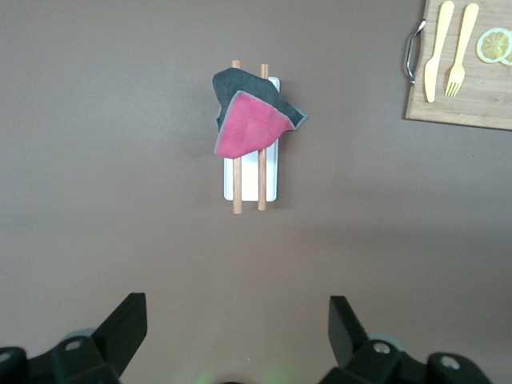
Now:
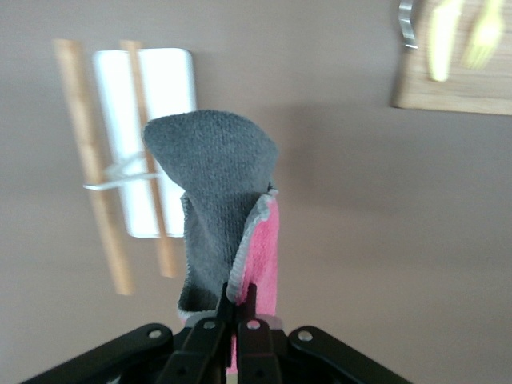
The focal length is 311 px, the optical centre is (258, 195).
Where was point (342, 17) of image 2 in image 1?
[371, 65]
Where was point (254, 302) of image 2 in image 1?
on the gripper
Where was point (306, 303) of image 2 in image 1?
[344, 260]
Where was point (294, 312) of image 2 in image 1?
[334, 268]
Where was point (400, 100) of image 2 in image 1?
[408, 113]
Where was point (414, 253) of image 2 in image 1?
[423, 222]
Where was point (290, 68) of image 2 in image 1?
[340, 92]
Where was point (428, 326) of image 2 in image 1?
[437, 287]
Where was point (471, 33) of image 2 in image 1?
[446, 76]
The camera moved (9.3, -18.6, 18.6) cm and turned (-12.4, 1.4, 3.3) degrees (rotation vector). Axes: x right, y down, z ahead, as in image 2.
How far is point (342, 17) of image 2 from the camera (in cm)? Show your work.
Match in image 1: (371, 65)
Lens distortion: small
Without the rotation = (371, 65) rotated by (12.4, -1.4, -3.3) degrees = (366, -29)
Parallax in y = -29 - 17 = -46 px
Pixels from centre = -29 - 195 = -224 px
Depth = (focal length * move down - pixels from centre * move ahead) / parallax = (311 * (-18.6) - (-224) * 18.6) / (-46) = (-5784.6 - (-4166.4)) / (-46) = -1618.2 / (-46) = 35.2 cm
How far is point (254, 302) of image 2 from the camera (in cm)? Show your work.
Match in image 1: it moves with the camera, so can't triangulate
Depth ≈ 14.1 cm
